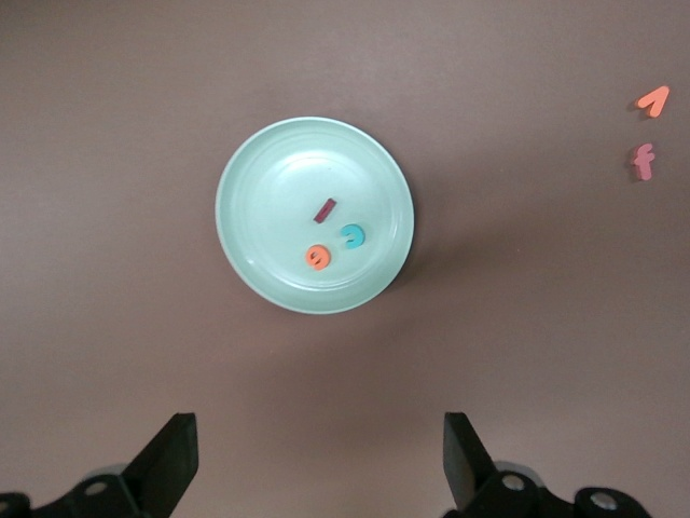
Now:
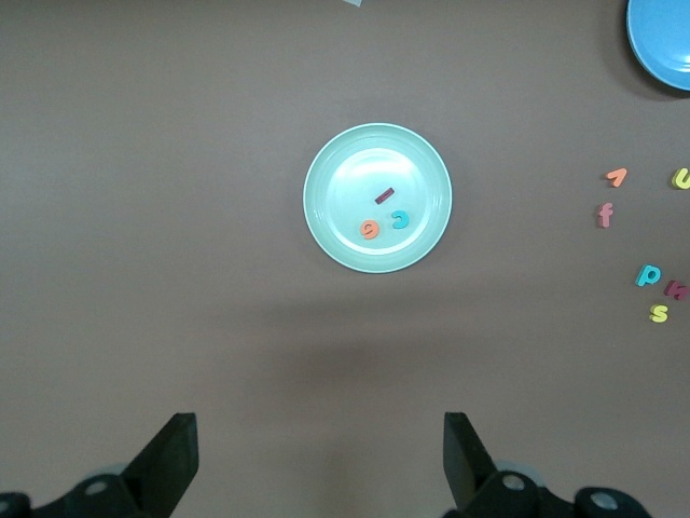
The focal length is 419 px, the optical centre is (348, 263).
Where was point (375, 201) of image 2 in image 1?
[315, 220]
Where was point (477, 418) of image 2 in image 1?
[510, 447]
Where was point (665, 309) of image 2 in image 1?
out of view
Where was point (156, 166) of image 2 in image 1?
[50, 238]
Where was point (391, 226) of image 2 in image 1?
[345, 246]
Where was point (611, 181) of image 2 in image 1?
[646, 110]
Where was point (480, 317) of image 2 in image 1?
[489, 332]
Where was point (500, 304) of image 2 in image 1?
[513, 311]
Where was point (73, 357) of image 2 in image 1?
[47, 456]
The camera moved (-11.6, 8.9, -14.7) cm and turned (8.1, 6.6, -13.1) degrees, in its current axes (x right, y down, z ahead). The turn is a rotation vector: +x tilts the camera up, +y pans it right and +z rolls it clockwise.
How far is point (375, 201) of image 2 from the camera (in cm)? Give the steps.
In image 1: (315, 220)
Lens distortion: small
Corrected for the turn = (315, 220) rotated by (-8.1, -6.6, 13.1) degrees = (270, 267)
Shift in x = 270 - 375 = -105 px
Pixels from centre = 270 - 348 = -78 px
Depth = (focal length * move right - pixels from centre * move ahead) / shift = (419 * (-11.6) - (-78) * (-14.7)) / (-105) = (-4860.4 - 1146.6) / (-105) = -6007 / (-105) = 57.2 cm
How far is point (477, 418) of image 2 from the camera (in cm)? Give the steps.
In image 1: (510, 447)
Lens distortion: small
Corrected for the turn = (510, 447) rotated by (-8.1, -6.6, 13.1) degrees = (413, 544)
Shift in y = 544 - 418 = 126 px
Pixels from centre = 544 - 263 = 281 px
Depth = (focal length * move down - pixels from centre * move ahead) / shift = (419 * 8.9 - 281 * (-14.7)) / 126 = (3729.1 - (-4130.7)) / 126 = 7859.8 / 126 = 62.4 cm
